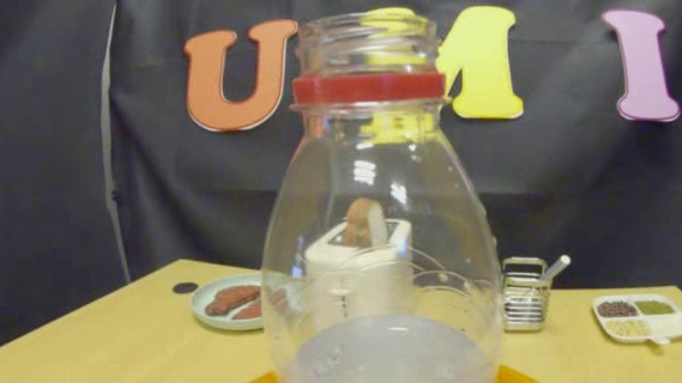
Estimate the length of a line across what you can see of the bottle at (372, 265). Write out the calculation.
Physical size ≈ 5.6 cm
Endpoints: (263, 272), (496, 258)
Size in pixels = sqrt((496 - 263)^2 + (272 - 258)^2) = 233 px
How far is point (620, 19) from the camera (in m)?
0.652
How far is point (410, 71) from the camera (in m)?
0.080
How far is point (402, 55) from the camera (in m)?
0.078
